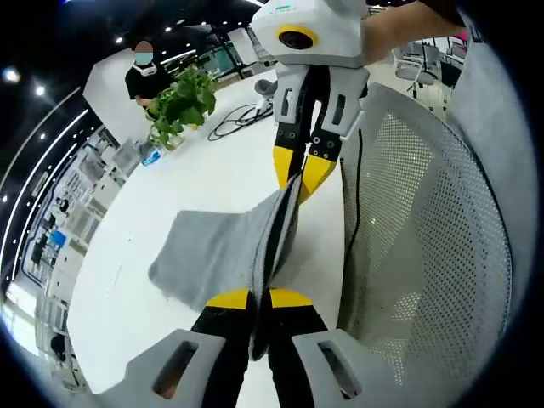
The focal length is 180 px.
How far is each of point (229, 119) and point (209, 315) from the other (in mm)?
786

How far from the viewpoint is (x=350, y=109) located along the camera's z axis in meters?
0.115

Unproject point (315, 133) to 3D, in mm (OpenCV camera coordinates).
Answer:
(41, -60, 137)

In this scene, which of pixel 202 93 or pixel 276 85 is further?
pixel 276 85

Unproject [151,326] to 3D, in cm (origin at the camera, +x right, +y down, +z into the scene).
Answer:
(-23.3, 24.3, 24.9)

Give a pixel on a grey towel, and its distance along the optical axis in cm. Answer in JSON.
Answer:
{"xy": [217, 246], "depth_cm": 30.6}

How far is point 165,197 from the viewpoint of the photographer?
1.676ft

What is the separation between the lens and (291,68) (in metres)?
0.129

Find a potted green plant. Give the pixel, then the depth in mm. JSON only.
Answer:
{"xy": [184, 102], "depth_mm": 557}

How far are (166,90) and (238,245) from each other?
696 millimetres

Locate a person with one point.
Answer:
(144, 73)

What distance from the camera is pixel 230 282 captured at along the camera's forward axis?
10.04 inches

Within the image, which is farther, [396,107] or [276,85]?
[276,85]

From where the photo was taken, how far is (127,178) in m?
2.044

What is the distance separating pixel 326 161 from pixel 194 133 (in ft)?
2.816

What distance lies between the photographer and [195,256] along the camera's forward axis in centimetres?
31.1

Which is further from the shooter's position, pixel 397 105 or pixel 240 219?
pixel 240 219

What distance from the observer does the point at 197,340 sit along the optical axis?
0.166 feet

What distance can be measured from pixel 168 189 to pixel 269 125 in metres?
0.390

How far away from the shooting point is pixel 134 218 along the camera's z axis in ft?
1.749

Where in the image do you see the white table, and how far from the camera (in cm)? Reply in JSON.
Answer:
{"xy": [179, 171], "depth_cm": 58.6}
